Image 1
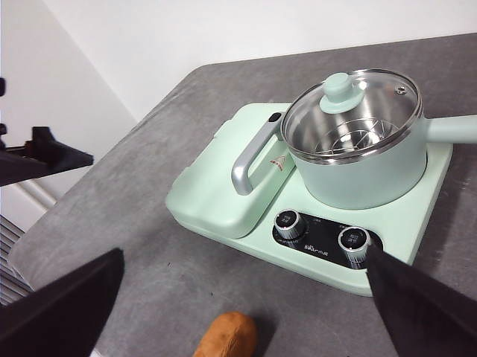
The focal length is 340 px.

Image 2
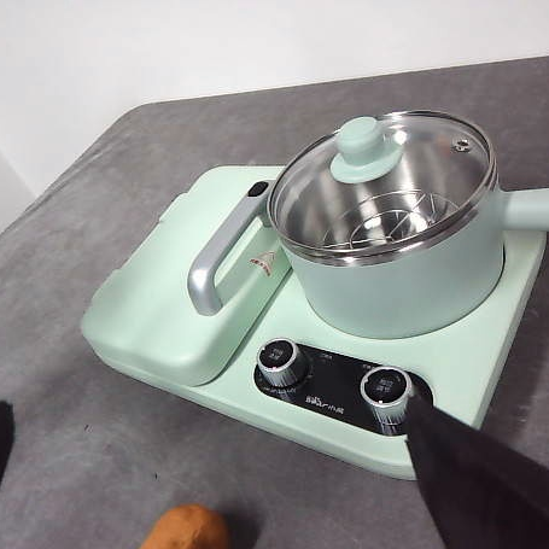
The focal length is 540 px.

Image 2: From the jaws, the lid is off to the right as seen in the photo.
